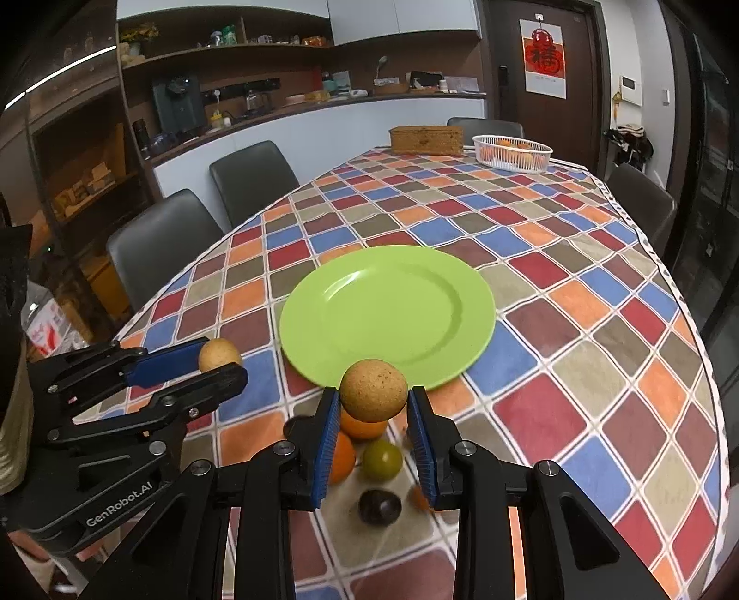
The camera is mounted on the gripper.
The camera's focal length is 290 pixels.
(1) Which is more close to camera, pixel (581, 245) or pixel (531, 432)?
Solution: Going with pixel (531, 432).
(2) For the log: distance between pixel (531, 432) and pixel (352, 154)?
Solution: 199.9 centimetres
(3) Please report the distance between the lens and pixel (166, 336).
Solution: Looks like 33.2 centimetres.
(4) Find the distance between pixel (232, 227) and the camera.
Solution: That's 96.5 centimetres.
(5) As seen in the photo, which lies farther from the camera: pixel (286, 321) or pixel (352, 154)?
Solution: Pixel (352, 154).
(6) Depth of pixel (430, 122) from the viewer?
Solution: Close to 159.7 centimetres.
(7) Pixel (430, 122) to pixel (581, 245), how far?
Solution: It comes to 173.9 centimetres.
